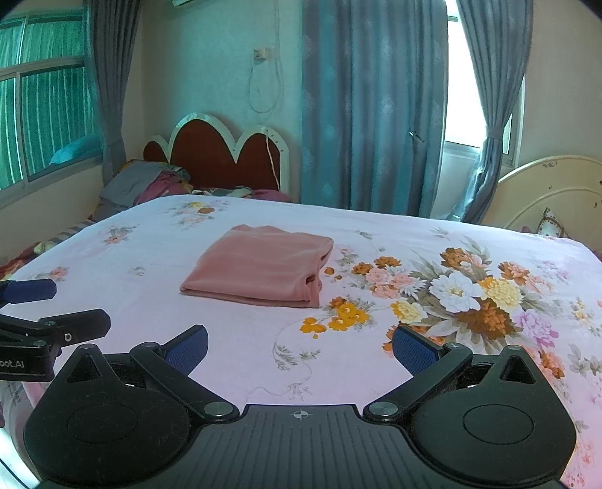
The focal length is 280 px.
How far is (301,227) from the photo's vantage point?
0.73 meters

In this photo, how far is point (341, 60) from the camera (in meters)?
1.24

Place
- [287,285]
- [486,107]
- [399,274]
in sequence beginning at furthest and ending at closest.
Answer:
[486,107] > [399,274] > [287,285]

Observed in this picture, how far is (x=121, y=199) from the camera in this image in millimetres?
1578

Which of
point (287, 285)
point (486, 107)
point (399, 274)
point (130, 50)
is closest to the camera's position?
point (287, 285)

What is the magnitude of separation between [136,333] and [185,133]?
1884 millimetres

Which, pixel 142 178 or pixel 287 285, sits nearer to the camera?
pixel 287 285

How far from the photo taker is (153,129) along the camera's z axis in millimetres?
1938

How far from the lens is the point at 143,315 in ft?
1.34

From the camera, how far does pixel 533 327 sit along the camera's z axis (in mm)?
362

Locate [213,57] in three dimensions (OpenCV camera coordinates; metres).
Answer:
(-0.612, -1.411, 1.516)

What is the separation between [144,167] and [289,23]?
1.40 m

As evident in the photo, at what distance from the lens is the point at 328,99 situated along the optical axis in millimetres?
1370

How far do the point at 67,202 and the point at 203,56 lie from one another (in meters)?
1.46

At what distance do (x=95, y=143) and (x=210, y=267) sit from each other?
2.12 meters

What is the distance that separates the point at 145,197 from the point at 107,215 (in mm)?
364

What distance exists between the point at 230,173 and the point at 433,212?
1.34m

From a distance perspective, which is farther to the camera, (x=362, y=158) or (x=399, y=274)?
(x=362, y=158)

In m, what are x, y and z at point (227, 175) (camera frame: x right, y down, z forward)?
(-0.513, -0.586, 1.848)

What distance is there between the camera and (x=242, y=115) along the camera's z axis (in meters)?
1.66

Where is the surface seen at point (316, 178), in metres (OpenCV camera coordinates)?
(0.091, -0.479, 1.617)

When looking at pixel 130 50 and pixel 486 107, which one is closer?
pixel 486 107

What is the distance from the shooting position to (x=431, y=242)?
0.66 m
